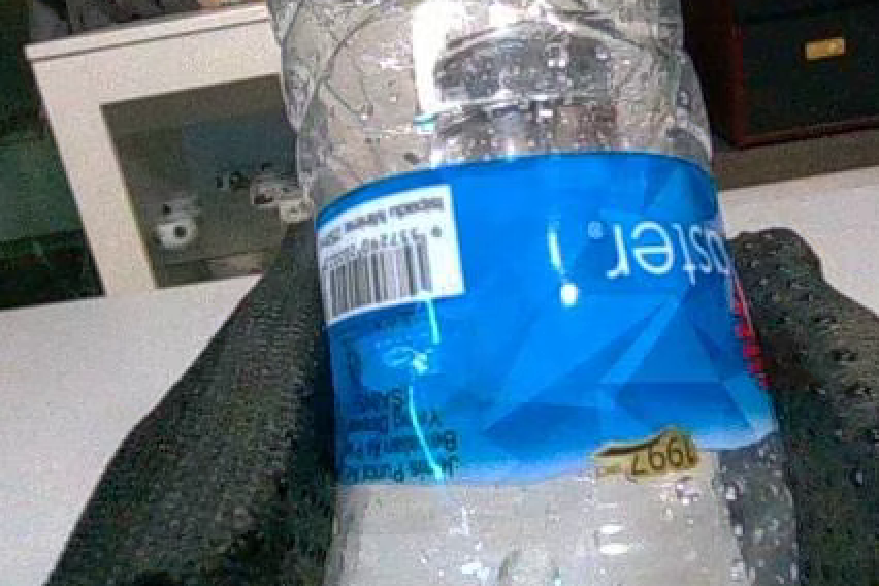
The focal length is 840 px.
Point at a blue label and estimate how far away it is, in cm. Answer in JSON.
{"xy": [535, 312], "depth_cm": 6.8}
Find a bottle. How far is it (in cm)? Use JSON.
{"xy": [568, 525], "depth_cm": 6.8}
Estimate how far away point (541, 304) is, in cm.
6.8
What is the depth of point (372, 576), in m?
0.070
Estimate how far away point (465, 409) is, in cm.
6.8
